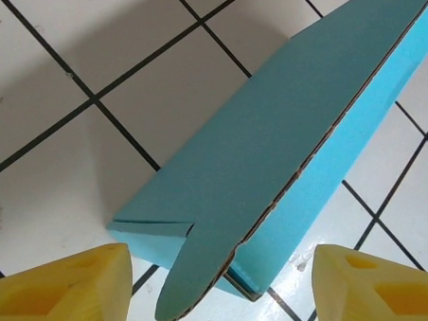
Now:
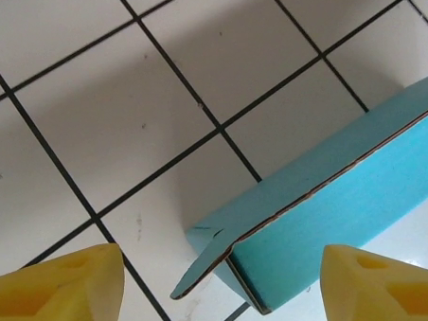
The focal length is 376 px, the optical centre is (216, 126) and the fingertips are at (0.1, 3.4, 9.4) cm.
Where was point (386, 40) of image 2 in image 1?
[268, 1]
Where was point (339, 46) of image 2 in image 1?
[218, 13]
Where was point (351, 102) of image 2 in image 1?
[232, 66]
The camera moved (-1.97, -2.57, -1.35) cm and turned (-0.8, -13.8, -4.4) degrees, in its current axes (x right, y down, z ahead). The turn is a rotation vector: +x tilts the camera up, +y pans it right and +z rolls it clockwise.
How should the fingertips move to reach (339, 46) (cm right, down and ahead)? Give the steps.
In image 1: (218, 13)
Lens distortion: small
Without the rotation = (218, 13) rotated by (0.8, 13.8, 4.4) degrees = (320, 7)
Shift in y = 7 - 46 = -39 px
Pixels from centre = 7 - 126 = -119 px
Depth = (focal length × move down - pixels from centre × move ahead) / shift = (376 × (-2.57) - (-119) × (-1.35)) / (-39) = (-966.32 - 160.65) / (-39) = -1126.97 / (-39) = 28.9 cm
Right of the camera = (x - centre x) × depth / focal length = (339 - 216) × 28.9 / 376 = 9.5 cm
Down from the camera = (y - centre y) × depth / focal length = (46 - 126) × 28.9 / 376 = -6.1 cm
From the fingertips = (right, down, depth) - fingertips = (9.5, -6.1, 28.9) - (0.1, 3.4, 9.4) = (9.4, -9.5, 19.5) cm
Would closing now pinch that exact spot? no
